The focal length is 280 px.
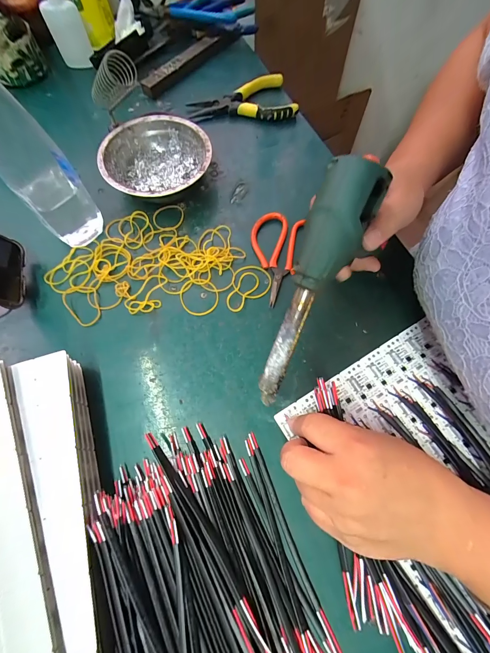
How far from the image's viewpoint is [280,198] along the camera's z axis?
1.154 ft

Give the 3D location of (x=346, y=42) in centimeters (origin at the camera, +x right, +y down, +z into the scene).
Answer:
(22.0, -61.4, 60.3)

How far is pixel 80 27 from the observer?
365 millimetres

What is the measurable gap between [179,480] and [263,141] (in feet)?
1.35

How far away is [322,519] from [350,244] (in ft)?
0.61

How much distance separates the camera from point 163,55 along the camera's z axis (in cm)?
40.7

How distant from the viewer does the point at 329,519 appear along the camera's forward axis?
18.4 cm

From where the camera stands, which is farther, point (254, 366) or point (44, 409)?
point (254, 366)

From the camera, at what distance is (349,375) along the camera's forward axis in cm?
27.1

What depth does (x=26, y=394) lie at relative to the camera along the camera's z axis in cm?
22.3

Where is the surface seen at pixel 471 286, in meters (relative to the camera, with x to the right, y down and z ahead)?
(0.158, -0.028, 0.195)

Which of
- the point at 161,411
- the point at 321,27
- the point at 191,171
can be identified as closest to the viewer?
the point at 161,411

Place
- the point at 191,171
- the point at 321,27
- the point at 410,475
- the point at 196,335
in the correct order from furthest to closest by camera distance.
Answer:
1. the point at 321,27
2. the point at 191,171
3. the point at 196,335
4. the point at 410,475

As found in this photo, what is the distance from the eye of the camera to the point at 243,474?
239 mm

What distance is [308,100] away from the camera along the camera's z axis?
66.5cm

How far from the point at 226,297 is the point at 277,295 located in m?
0.06

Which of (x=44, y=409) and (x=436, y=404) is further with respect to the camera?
(x=436, y=404)

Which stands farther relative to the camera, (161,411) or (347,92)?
(347,92)

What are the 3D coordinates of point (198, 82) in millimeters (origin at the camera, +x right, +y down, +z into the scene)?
(-70, -370, 422)

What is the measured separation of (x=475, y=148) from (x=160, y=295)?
11.58 inches

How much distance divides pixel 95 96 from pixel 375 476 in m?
0.46

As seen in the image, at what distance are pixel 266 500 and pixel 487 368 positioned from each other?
191 millimetres

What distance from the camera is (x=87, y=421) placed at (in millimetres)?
248
